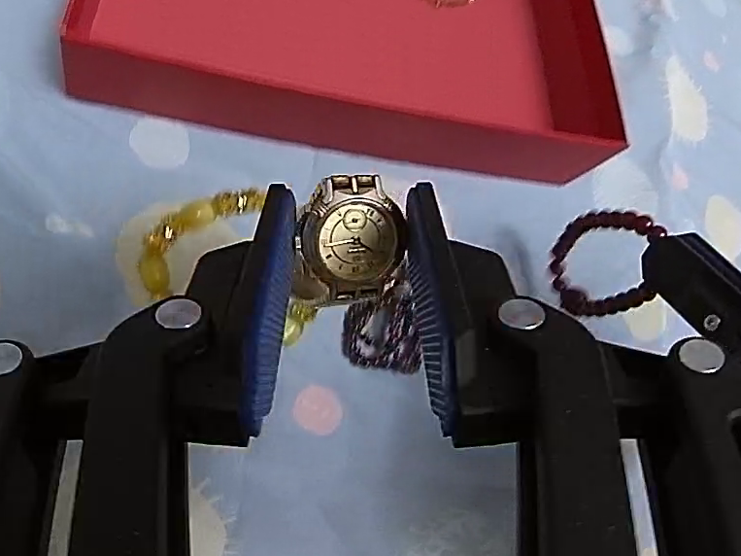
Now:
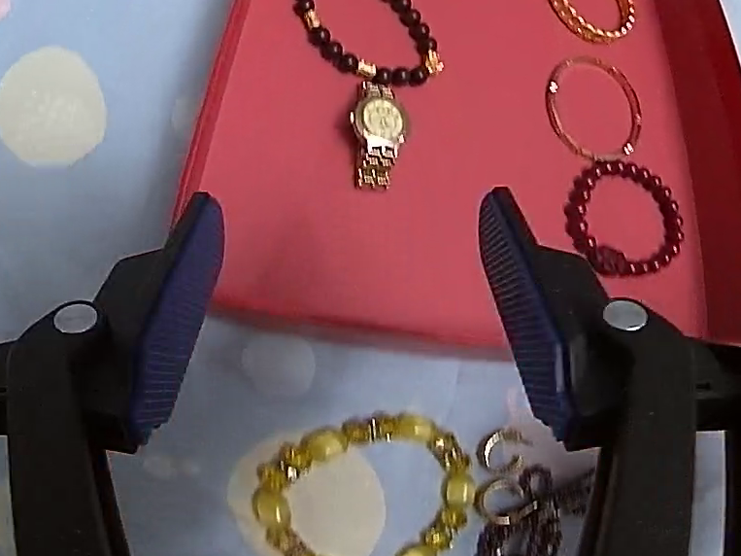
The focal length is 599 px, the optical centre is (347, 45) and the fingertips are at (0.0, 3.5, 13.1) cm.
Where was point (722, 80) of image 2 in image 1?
out of view
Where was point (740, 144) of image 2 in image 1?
[576, 1]
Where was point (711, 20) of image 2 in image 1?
out of view
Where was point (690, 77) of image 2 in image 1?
out of view
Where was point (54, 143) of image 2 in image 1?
out of view
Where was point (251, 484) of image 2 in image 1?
[137, 251]
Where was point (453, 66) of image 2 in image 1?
out of view
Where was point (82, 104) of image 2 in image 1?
out of view
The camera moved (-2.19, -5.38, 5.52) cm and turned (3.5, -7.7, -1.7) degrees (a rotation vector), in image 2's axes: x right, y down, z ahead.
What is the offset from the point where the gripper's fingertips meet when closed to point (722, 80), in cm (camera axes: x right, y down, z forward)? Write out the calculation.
Match in image 1: out of view, so can't triangulate
Depth: about 26.4 cm
Right of the camera: about 19.2 cm
Down from the camera: about 1.8 cm
From the fingertips = (right, down, depth) - fingertips = (19.2, 1.8, 26.4) - (0.0, 3.5, 13.1) = (19.2, -1.7, 13.3) cm
Between the fingers? no
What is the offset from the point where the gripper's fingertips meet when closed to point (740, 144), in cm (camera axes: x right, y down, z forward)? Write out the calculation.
Match in image 1: (576, 1)
Lens distortion: too large to triangulate
Depth: about 24.0 cm
Right of the camera: about 18.9 cm
Down from the camera: about 4.7 cm
From the fingertips = (right, down, depth) - fingertips = (18.9, 4.7, 24.0) - (0.0, 3.5, 13.1) = (18.9, 1.2, 10.9) cm
Between the fingers? no
